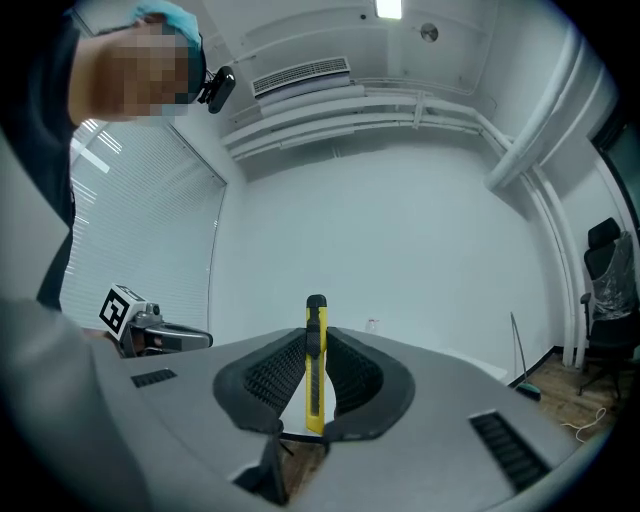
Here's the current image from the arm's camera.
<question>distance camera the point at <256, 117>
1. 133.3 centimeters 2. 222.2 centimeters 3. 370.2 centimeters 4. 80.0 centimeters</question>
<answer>1. 133.3 centimeters</answer>
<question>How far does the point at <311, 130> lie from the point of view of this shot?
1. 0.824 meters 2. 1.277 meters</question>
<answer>2. 1.277 meters</answer>
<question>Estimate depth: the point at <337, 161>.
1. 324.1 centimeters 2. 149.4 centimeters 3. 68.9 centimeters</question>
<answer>2. 149.4 centimeters</answer>
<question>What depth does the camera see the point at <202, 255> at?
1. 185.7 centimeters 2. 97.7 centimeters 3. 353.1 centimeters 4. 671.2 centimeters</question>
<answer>2. 97.7 centimeters</answer>
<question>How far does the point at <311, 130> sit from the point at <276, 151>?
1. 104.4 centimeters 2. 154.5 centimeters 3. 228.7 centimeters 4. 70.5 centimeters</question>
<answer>4. 70.5 centimeters</answer>
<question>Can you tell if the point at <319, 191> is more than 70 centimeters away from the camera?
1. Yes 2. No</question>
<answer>1. Yes</answer>
